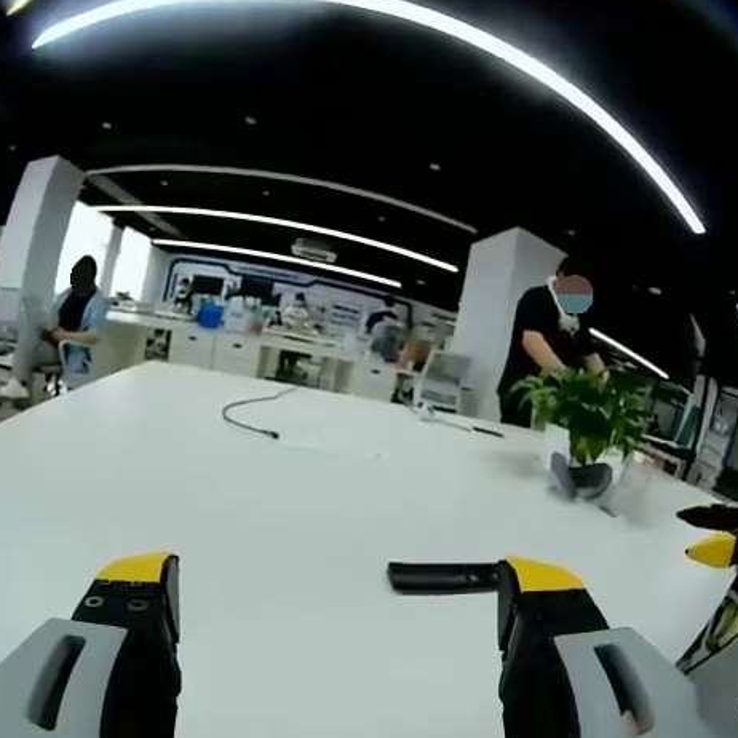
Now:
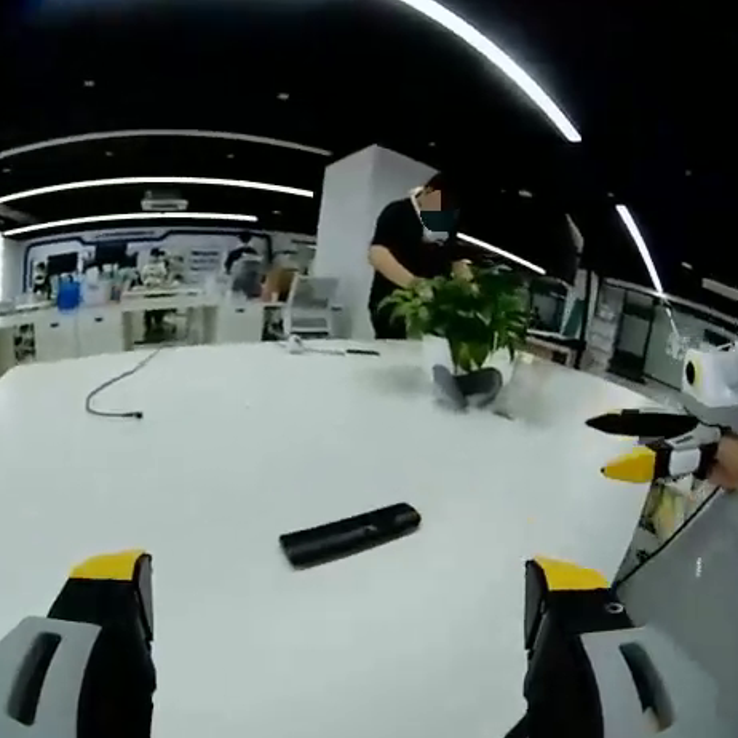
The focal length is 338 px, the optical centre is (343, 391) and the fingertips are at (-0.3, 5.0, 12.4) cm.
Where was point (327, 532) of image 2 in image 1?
[433, 571]
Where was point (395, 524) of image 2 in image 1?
[492, 579]
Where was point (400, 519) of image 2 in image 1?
[498, 576]
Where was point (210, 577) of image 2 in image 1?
[315, 582]
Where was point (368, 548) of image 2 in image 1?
[467, 593]
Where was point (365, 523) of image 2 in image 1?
[468, 571]
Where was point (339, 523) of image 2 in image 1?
[446, 566]
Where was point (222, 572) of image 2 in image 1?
[328, 581]
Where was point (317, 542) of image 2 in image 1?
[422, 577]
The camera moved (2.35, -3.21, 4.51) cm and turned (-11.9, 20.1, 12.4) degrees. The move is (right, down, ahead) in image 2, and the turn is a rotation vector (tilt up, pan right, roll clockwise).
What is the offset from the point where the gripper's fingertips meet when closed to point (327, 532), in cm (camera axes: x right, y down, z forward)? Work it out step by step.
Same point in image 1: (433, 571)
Lens distortion: too large to triangulate
Estimated depth ≈ 30.9 cm
Right of the camera ≈ -1.6 cm
Down from the camera ≈ 13.7 cm
From the fingertips = (right, down, depth) - fingertips = (-1.6, 13.7, 30.9) - (-0.3, 5.0, 12.4) = (-1.3, 8.7, 18.5) cm
Would closing now pinch that exact spot? no
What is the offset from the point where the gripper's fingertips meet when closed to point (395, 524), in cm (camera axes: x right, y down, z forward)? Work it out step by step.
Same point in image 1: (492, 579)
Lens distortion: too large to triangulate
Estimated depth ≈ 33.0 cm
Right of the camera ≈ 5.4 cm
Down from the camera ≈ 13.8 cm
From the fingertips = (right, down, depth) - fingertips = (5.4, 13.8, 33.0) - (-0.3, 5.0, 12.4) = (5.7, 8.8, 20.6) cm
Would closing now pinch that exact spot? no
